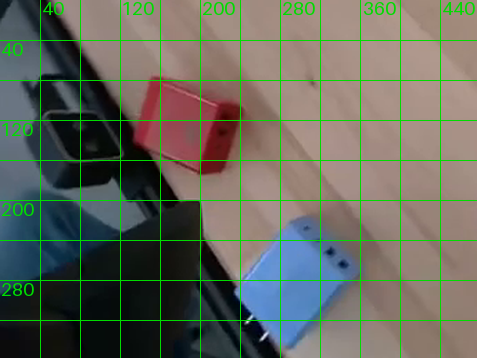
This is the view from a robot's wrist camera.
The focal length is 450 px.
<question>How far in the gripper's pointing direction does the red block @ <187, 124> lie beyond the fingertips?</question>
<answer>16.2 cm.</answer>
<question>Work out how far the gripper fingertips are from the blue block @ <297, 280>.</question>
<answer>14.4 cm.</answer>
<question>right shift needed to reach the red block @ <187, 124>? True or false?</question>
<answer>False.</answer>
